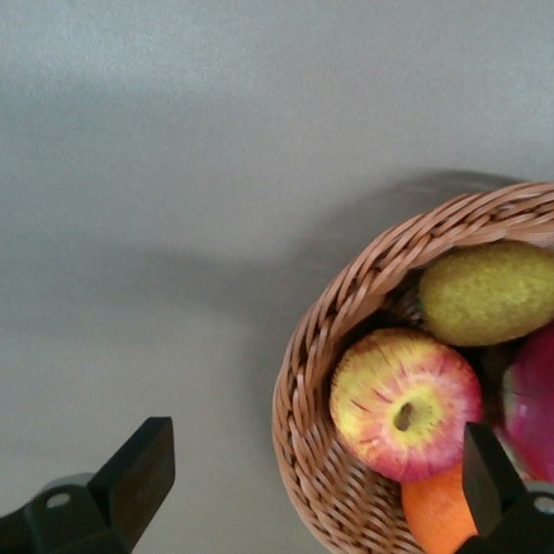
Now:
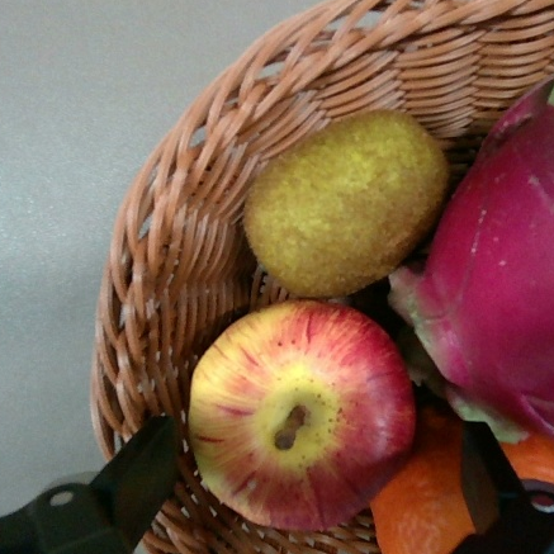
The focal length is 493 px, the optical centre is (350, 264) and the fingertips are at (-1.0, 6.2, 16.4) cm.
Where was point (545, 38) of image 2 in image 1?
out of view
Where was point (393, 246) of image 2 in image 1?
[511, 339]
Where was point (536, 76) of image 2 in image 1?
out of view
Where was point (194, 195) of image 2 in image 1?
[414, 260]
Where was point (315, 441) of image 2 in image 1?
[417, 432]
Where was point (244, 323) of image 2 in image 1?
[403, 345]
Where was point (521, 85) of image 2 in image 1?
out of view
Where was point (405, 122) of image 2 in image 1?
out of view
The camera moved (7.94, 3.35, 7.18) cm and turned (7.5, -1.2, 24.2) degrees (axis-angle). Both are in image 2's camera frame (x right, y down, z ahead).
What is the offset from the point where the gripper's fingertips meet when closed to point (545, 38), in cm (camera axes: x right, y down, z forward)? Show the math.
Match in image 1: out of view, so can't triangulate
Estimated depth: about 15.0 cm
Right of the camera = (x - centre x) * depth / focal length = (545 - 350) * 15.0 / 493 = 5.9 cm
Down from the camera = (y - centre y) * depth / focal length = (38 - 264) * 15.0 / 493 = -6.9 cm
From the fingertips = (right, down, depth) - fingertips = (5.9, -6.9, 15.0) - (-1.0, 6.2, 16.4) = (6.9, -13.1, -1.4) cm
Between the fingers? no
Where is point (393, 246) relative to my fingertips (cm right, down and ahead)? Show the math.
Match in image 1: (511, 339)
Lens distortion: small
With the camera's turn undone = (511, 339) rotated by (-7.5, 1.2, -24.2) degrees = (556, 328)
Shift in x = 556 - 393 = 163 px
Pixels from centre = 556 - 350 = 206 px
Depth = (focal length * move right - pixels from centre * move ahead) / shift = (493 * 7.94 - 206 * 7.18) / 163 = (3914.42 - 1479.08) / 163 = 2435.34 / 163 = 14.9 cm
Right of the camera = (x - centre x) * depth / focal length = (393 - 350) * 14.9 / 493 = 1.3 cm
Down from the camera = (y - centre y) * depth / focal length = (246 - 264) * 14.9 / 493 = -0.5 cm
From the fingertips = (right, down, depth) - fingertips = (1.3, -0.5, 14.9) - (-1.0, 6.2, 16.4) = (2.3, -6.7, -1.5) cm
Between the fingers? no
